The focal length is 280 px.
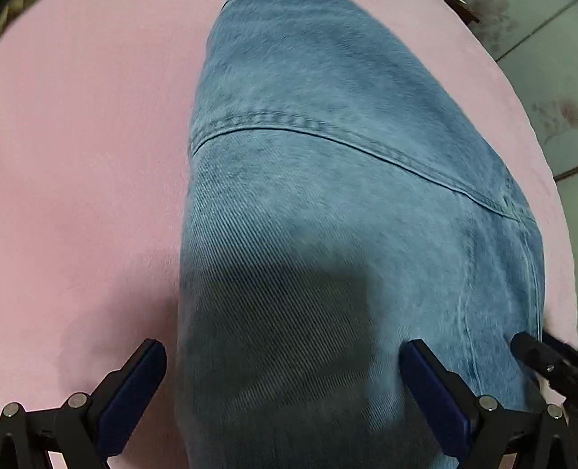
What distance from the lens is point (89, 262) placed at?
12.2 centimetres

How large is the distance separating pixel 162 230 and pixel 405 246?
0.127 m

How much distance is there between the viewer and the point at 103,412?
5.5 centimetres

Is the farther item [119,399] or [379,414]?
[379,414]

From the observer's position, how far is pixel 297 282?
104 mm

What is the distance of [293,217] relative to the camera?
0.108 meters

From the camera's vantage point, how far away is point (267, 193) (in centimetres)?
10.8

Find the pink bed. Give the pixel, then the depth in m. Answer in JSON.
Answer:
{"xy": [55, 191], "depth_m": 0.127}

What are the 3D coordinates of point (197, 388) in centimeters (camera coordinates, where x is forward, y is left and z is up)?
(9.0, 3.5, -5.8)

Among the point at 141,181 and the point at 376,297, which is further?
the point at 141,181

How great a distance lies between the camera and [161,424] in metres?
0.108

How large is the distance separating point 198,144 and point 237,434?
122 millimetres

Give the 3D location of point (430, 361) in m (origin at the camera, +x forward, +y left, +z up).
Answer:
(0.091, -0.056, -0.048)

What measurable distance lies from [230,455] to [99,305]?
0.099 metres

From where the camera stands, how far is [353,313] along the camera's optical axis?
0.109 metres

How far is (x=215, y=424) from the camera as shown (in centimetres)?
8.3

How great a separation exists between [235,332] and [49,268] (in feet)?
0.383
